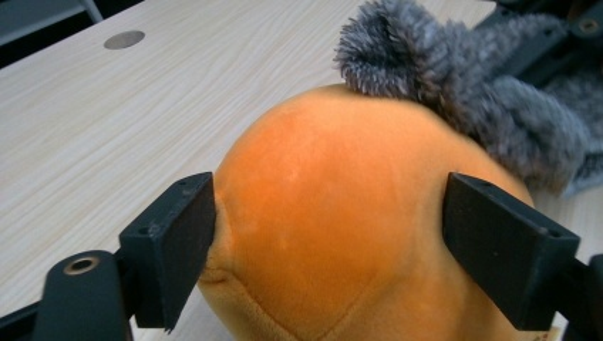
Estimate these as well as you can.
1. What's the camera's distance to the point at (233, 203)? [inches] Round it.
4 inches.
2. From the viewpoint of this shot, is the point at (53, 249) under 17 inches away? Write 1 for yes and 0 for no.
1
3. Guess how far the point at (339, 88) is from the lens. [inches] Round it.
4 inches.
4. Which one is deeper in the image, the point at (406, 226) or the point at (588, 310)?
The point at (406, 226).
